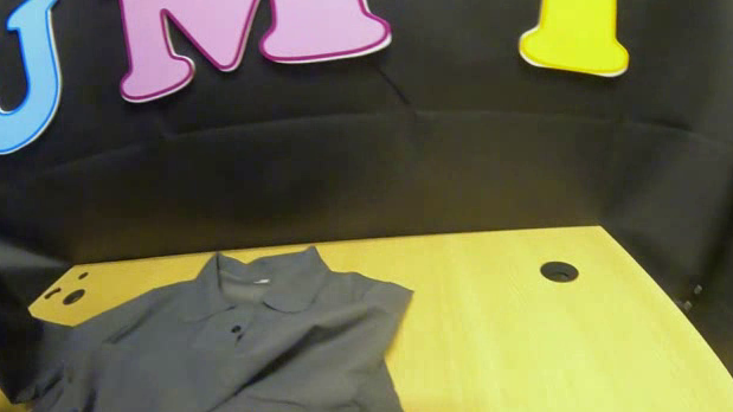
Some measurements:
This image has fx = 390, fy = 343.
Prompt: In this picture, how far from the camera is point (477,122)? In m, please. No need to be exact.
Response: 0.49 metres.

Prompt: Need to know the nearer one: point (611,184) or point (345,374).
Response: Point (345,374).

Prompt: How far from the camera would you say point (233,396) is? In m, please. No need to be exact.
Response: 0.29 metres.

